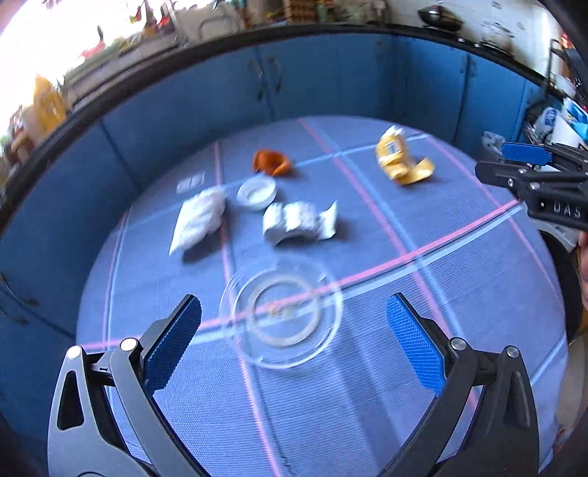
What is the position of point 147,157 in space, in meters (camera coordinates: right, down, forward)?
(-0.267, -0.146, 0.337)

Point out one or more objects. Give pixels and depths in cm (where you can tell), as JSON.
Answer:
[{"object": "orange wrapper", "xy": [271, 162], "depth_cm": 26.0}, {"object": "white printed wrapper", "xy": [297, 222], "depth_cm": 19.1}, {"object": "small white lid", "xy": [256, 192], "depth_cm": 24.1}, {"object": "clear plastic lid", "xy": [281, 317]}, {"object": "white crumpled tissue", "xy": [200, 218], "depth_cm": 20.3}, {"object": "yellow crumpled packet", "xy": [398, 157], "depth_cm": 22.5}]

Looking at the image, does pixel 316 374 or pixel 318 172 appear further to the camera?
pixel 318 172

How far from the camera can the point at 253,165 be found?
268 millimetres

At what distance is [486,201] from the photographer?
0.192 metres

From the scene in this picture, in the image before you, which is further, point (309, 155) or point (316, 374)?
point (309, 155)

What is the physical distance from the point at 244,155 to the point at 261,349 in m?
0.254

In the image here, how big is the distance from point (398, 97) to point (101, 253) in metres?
1.585

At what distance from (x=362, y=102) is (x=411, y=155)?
803 millimetres

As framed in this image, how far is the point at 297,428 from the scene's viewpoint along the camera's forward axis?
108 mm

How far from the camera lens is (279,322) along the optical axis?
0.518 feet

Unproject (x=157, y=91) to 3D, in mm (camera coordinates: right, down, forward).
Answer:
(-237, -255, 286)

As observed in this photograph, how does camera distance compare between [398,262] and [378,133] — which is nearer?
[398,262]

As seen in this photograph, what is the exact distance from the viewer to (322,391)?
12.3cm

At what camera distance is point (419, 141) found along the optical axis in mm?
274

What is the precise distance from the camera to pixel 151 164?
0.352m

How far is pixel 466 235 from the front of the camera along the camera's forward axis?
0.568 ft

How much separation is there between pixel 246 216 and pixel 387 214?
14.0 centimetres
